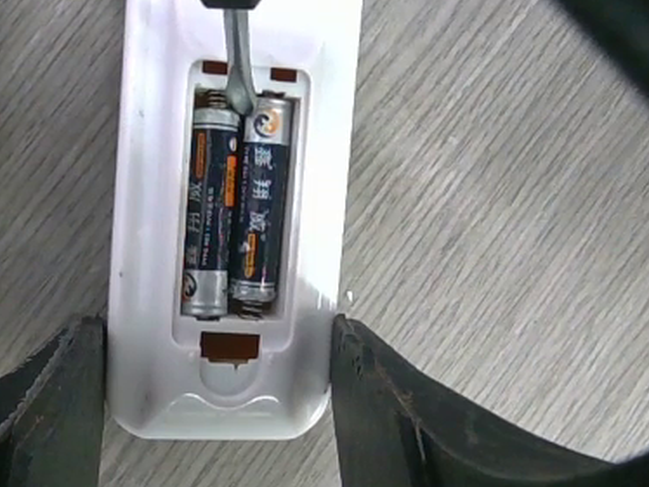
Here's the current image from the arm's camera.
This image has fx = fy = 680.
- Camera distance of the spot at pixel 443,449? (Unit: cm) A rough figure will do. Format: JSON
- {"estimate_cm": 8}
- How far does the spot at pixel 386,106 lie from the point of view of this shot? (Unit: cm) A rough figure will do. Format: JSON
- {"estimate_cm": 16}
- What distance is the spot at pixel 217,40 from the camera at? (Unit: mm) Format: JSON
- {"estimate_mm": 133}
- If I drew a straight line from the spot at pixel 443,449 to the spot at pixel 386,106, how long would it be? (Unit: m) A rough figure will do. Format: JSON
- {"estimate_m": 0.10}
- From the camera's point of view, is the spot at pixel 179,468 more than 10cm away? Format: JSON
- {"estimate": true}
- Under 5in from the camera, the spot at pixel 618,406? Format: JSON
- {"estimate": false}
